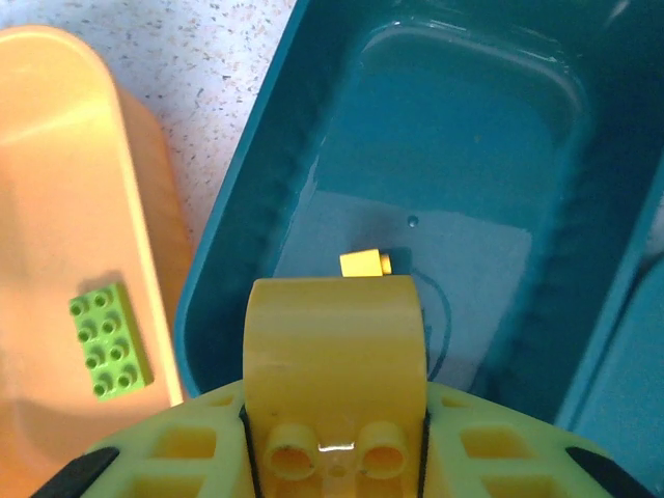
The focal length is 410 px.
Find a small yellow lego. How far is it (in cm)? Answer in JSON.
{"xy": [365, 264], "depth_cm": 19.9}
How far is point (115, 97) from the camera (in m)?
0.184
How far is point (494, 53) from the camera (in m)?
0.221
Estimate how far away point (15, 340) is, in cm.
25.5
